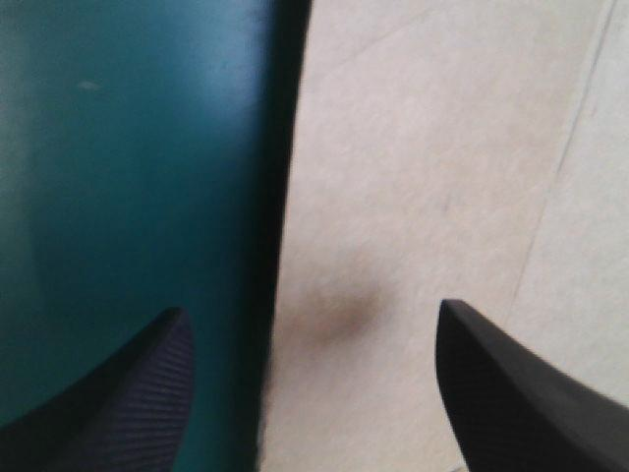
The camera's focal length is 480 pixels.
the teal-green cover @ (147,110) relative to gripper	left: 4.3 centimetres, up: 5.2 centimetres, forward: 2.7 centimetres
